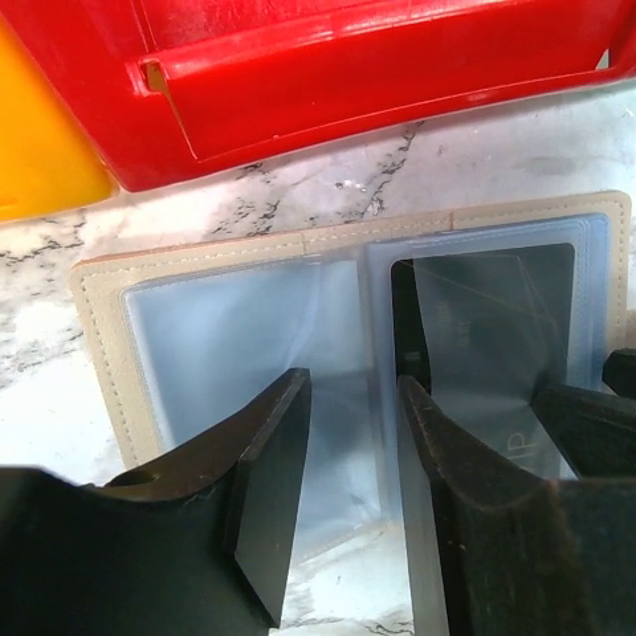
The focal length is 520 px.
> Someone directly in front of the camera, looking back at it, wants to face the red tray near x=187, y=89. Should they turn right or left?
Right.
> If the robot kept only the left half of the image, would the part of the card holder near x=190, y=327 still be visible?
Yes.
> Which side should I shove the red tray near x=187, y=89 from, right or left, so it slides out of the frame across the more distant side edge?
Left.
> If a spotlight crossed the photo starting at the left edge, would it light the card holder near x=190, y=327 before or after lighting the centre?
Before.
